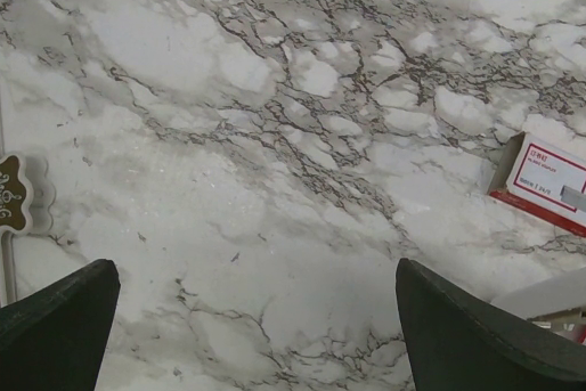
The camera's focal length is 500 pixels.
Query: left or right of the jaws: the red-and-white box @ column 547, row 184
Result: right
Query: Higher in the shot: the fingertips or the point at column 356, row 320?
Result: the fingertips
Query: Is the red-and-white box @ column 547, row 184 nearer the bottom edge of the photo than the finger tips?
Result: no
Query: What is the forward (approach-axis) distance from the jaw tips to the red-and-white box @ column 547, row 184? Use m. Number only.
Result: 0.113
